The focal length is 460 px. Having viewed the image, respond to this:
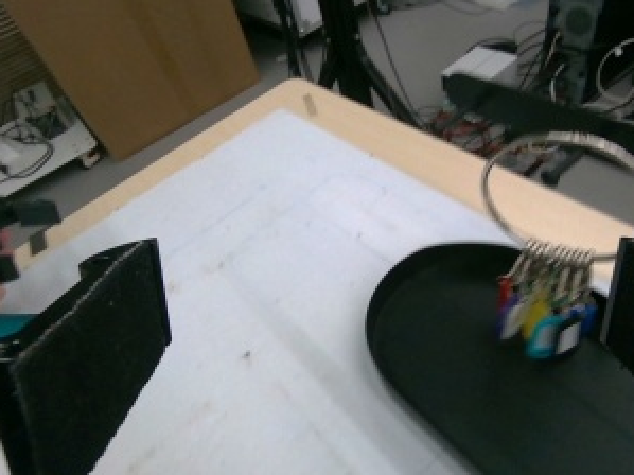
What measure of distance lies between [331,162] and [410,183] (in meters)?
0.105

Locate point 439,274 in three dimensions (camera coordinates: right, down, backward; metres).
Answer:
(0.106, 0.032, -0.394)

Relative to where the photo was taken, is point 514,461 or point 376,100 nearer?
point 514,461

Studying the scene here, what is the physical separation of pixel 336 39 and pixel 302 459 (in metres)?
1.292

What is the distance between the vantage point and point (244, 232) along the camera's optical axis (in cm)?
49.9

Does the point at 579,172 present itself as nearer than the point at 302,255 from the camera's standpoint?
No

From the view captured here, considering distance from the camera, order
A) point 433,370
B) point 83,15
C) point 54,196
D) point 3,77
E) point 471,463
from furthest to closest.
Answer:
point 3,77, point 54,196, point 83,15, point 433,370, point 471,463

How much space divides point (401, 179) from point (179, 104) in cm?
165.4

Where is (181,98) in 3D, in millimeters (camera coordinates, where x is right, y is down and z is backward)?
(-556, -572, -1915)

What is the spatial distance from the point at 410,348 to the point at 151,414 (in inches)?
8.55

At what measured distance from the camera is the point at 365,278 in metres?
0.415

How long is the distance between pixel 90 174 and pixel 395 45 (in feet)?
4.629

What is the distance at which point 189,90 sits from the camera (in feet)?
6.290

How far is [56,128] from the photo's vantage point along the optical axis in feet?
6.582

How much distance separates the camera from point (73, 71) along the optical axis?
1.654 m

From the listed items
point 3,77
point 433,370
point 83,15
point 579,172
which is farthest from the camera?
point 3,77

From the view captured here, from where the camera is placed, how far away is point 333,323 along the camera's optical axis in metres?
0.394

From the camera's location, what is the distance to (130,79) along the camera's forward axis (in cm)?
177.1

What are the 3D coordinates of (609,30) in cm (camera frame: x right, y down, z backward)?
(86.4, -61.1, -131.7)

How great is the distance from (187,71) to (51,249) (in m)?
1.465

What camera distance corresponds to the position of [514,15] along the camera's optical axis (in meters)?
1.941

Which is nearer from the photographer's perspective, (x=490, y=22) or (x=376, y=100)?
(x=376, y=100)

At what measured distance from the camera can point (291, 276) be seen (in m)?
0.441
